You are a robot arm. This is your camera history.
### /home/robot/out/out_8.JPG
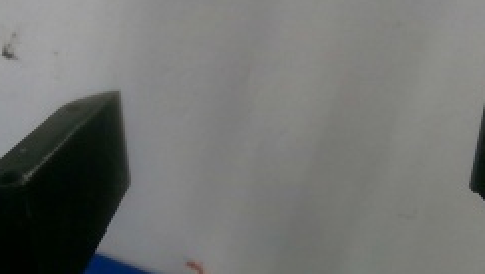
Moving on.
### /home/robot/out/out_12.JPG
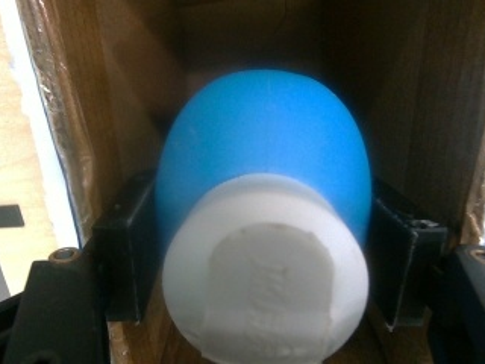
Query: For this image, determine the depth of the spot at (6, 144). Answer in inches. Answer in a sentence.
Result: The depth is 10.3 in.
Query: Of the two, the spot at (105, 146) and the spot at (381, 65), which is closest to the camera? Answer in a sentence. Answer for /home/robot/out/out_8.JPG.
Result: The nearer one is the spot at (105, 146).
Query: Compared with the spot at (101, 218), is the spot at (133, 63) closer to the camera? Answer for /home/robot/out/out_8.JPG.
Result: No
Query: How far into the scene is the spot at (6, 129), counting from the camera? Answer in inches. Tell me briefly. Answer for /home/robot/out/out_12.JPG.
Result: 10.1 in.
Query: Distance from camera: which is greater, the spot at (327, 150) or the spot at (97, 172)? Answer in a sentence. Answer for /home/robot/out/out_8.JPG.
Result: The spot at (327, 150), it's more distant.
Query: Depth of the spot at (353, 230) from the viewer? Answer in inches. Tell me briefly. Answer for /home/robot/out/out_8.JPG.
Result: About 7.8 in.
